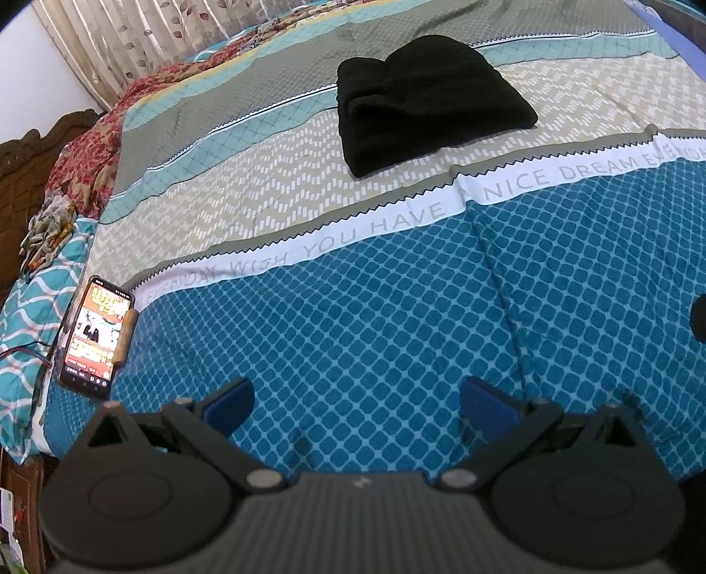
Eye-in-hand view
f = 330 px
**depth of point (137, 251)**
~465 mm

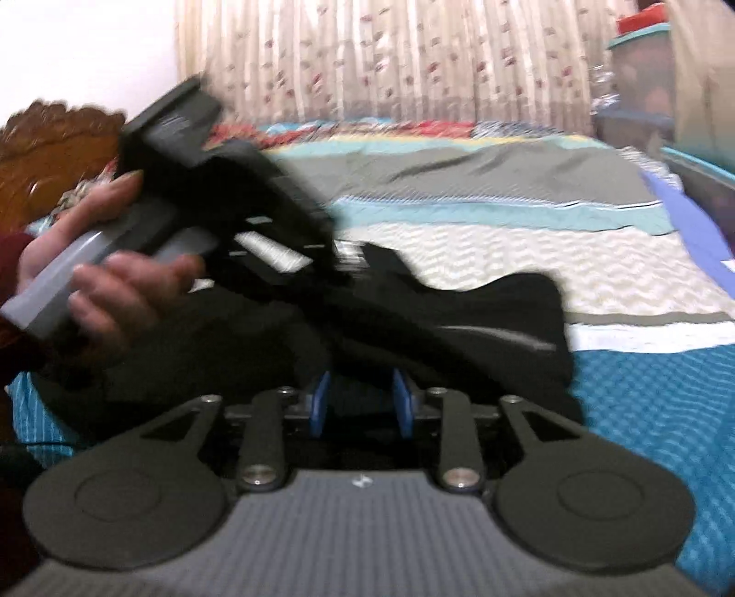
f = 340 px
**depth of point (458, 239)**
~457 mm

